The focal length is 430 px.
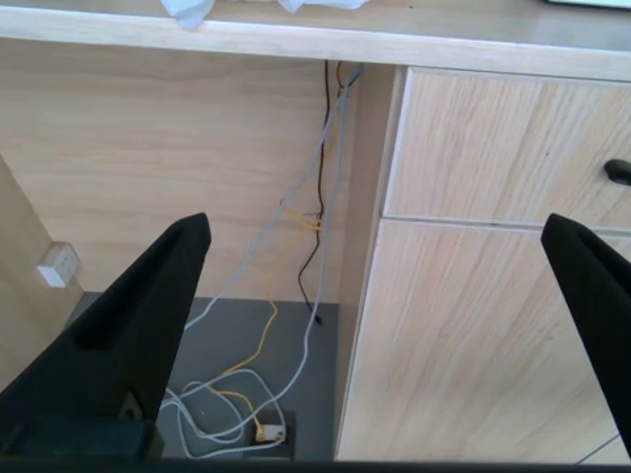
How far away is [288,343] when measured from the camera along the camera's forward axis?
3.849 ft

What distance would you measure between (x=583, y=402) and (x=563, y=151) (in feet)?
1.47

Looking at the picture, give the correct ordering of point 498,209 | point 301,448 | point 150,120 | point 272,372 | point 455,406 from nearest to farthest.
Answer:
point 498,209
point 455,406
point 150,120
point 301,448
point 272,372

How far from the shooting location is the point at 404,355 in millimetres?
518

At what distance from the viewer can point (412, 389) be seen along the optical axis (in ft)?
1.92

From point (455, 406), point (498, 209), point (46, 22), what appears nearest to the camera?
point (46, 22)

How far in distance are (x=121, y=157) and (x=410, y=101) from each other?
829mm

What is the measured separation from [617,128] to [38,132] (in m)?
1.01

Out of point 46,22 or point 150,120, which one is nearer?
point 46,22

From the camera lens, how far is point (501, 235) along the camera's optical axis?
1.203 ft

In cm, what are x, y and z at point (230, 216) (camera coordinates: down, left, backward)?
(-4.5, 19.4, -105.9)

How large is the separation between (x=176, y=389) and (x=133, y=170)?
0.53 meters

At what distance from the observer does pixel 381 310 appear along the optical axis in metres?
0.46

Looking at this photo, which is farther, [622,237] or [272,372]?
[272,372]

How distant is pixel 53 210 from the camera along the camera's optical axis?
109.8cm

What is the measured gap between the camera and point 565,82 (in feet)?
0.88

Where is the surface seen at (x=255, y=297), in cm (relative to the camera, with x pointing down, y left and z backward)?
(17.5, 16.5, -127.1)

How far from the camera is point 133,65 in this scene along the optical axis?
2.711 ft

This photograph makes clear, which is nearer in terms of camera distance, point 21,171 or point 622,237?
point 622,237

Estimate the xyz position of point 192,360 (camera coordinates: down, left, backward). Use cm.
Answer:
(31.7, 30.8, -115.3)

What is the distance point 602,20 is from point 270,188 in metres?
0.77

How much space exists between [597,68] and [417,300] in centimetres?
25.2

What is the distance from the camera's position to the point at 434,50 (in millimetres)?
259
